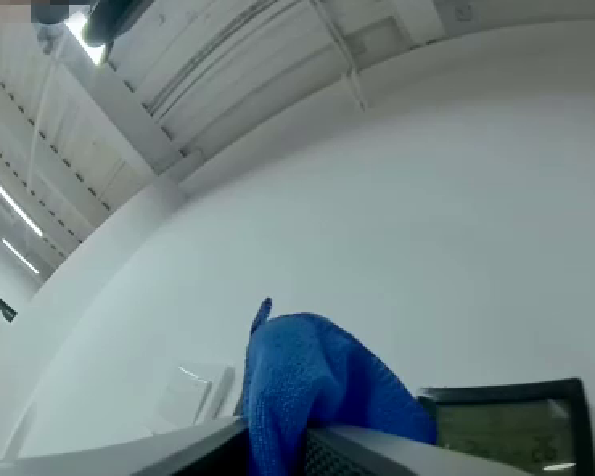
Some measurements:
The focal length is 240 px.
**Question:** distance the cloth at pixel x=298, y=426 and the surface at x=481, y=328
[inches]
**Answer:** approximately 4.7 in

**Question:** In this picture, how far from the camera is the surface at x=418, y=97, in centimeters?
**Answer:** approximately 66.9 cm

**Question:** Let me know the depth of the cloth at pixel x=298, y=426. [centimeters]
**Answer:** approximately 7.7 cm

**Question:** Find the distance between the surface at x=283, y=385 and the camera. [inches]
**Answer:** approximately 3.3 in

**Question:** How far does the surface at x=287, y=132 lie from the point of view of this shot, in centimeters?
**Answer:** approximately 119.8 cm

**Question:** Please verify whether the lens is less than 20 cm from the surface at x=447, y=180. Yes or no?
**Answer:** no

